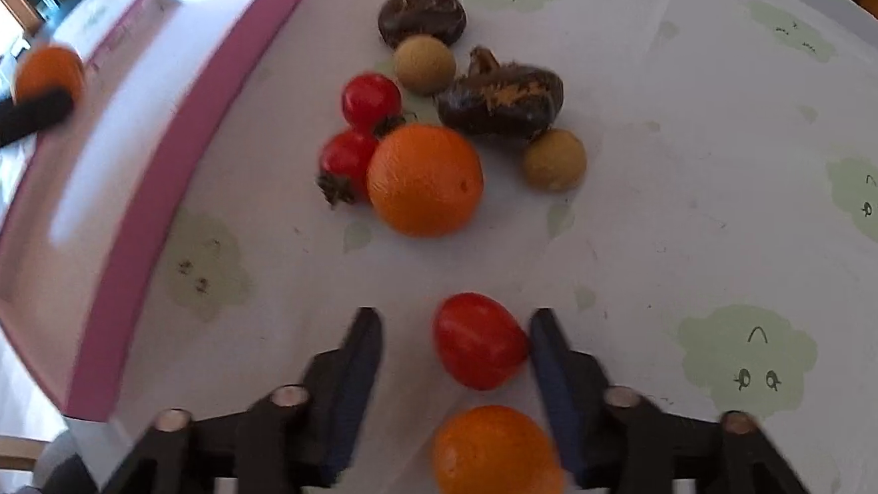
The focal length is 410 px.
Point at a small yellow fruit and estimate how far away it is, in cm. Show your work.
Position in the image: (553, 163)
Edge pixels: (523, 160), (586, 160)
Size in the image = 586 - 523 = 63 px
True size ≈ 2.3 cm
Depth = focal length * true size / size in the image = 410 * 2.3 / 63 = 15.0 cm
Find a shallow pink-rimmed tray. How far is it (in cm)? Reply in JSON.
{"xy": [102, 187], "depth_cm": 18.6}
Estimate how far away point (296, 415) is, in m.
0.068
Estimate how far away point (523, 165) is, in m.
0.146
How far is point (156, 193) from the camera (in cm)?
15.4
